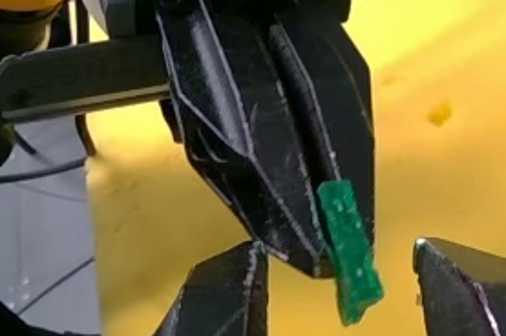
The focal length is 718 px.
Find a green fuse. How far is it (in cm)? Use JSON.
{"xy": [348, 257], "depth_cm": 9.9}
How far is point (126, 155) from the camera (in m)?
0.400
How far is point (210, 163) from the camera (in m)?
0.124
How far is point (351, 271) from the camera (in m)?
0.097
